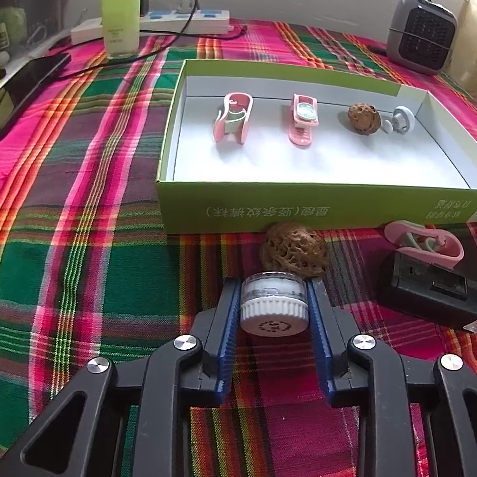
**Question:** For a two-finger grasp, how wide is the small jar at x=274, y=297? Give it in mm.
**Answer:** ~24 millimetres.

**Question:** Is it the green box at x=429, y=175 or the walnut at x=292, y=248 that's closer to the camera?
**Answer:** The walnut.

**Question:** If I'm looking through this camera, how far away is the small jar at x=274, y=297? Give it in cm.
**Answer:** ~10.2 centimetres.

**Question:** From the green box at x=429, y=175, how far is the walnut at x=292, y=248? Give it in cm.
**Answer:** ~15.8 centimetres.

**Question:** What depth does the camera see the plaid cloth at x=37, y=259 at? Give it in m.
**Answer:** ~0.117 metres.

